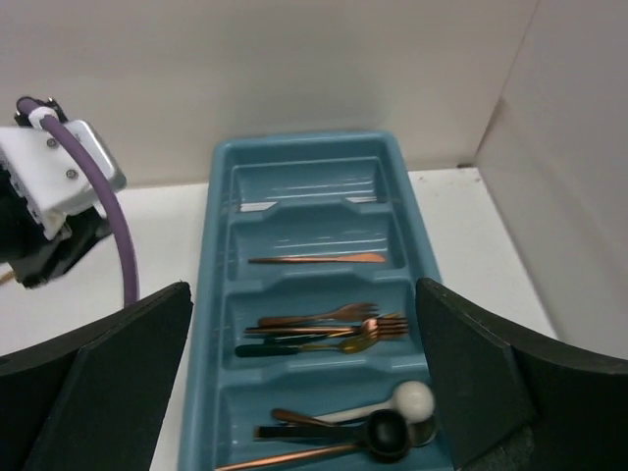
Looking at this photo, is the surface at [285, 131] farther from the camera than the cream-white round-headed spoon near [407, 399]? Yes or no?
Yes
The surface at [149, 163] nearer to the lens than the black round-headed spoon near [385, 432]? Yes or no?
No
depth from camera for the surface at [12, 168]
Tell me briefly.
The surface at [12, 168] sits 205 mm from the camera.
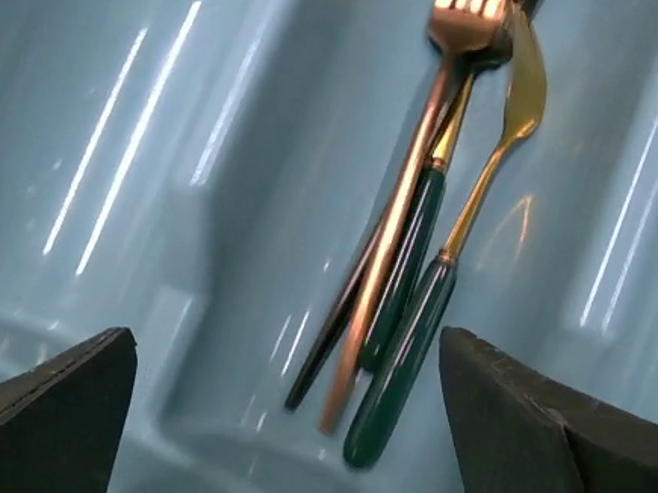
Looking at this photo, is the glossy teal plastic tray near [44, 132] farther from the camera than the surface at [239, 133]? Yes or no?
Yes
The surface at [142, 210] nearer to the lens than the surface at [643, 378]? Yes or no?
No
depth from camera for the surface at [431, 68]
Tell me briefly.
The surface at [431, 68] sits 244 mm from the camera.
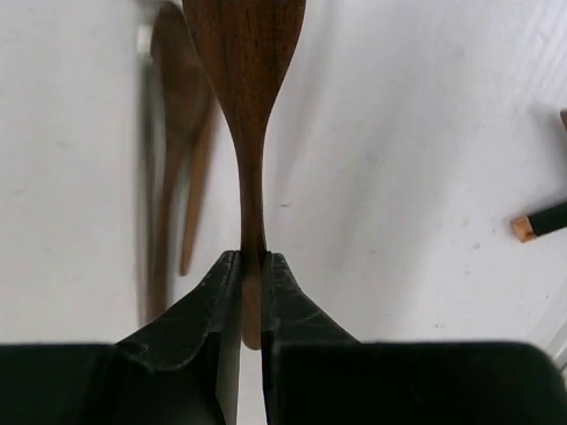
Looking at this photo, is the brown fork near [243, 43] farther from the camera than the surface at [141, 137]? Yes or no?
No
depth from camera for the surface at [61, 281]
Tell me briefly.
The surface at [61, 281] sits 224 mm from the camera.
